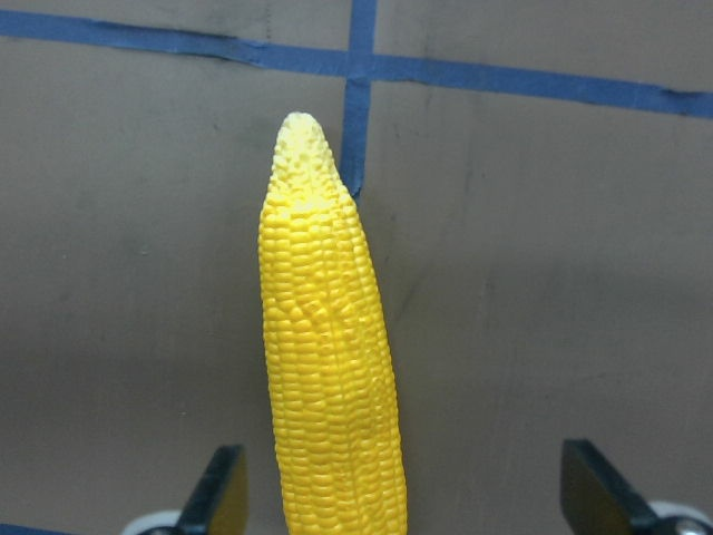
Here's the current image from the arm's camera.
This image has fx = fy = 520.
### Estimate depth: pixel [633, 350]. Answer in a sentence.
Relative to the camera, pixel [633, 350] sits at a depth of 224 millimeters.

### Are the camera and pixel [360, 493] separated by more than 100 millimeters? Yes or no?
Yes.

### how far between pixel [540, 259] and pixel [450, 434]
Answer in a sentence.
The distance separating pixel [540, 259] and pixel [450, 434] is roughly 89 millimeters.

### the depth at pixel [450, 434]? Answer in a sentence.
Pixel [450, 434] has a depth from the camera of 236 millimeters.

